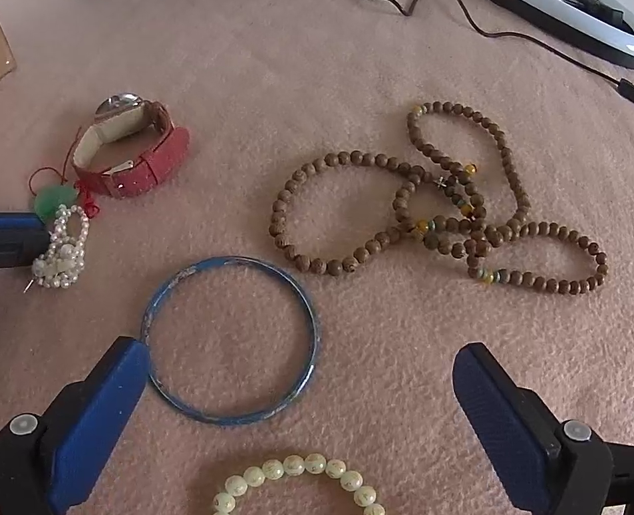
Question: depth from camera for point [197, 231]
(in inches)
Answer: 7.0 inches

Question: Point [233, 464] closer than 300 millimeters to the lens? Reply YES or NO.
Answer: YES

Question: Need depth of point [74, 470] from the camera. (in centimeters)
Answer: 6.5 centimeters

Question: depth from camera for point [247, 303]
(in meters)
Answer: 0.163 meters

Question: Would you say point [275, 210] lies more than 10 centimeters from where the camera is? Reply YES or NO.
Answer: YES

